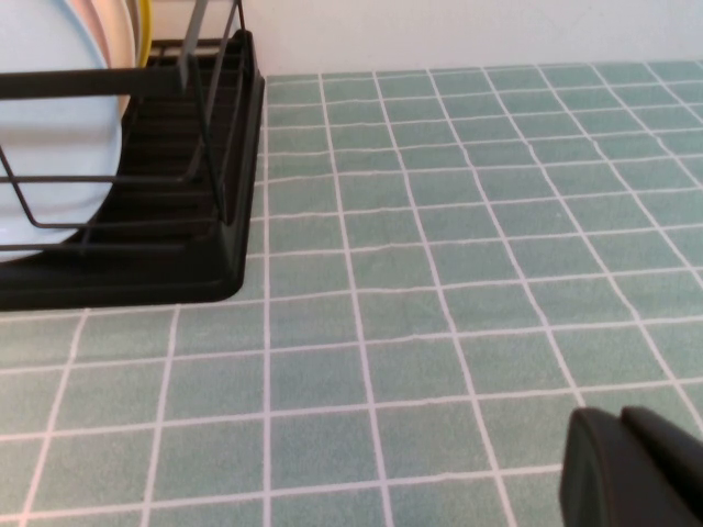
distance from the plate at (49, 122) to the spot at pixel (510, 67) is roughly 36.7 cm
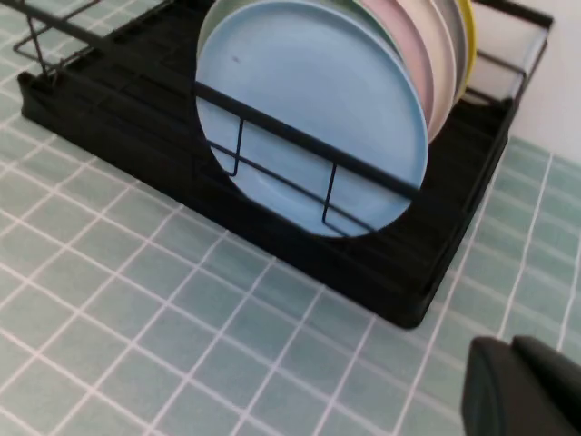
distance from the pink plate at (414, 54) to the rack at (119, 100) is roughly 29.8 cm
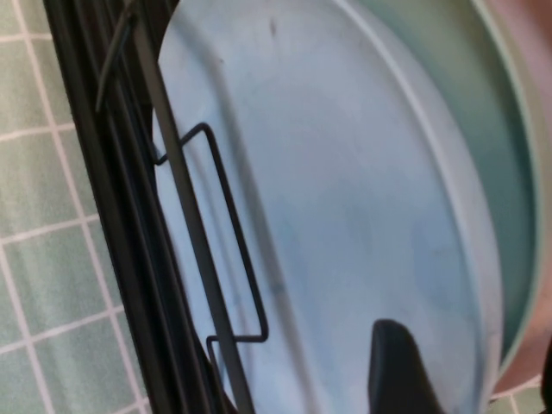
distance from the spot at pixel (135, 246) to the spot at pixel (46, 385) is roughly 7.5 cm
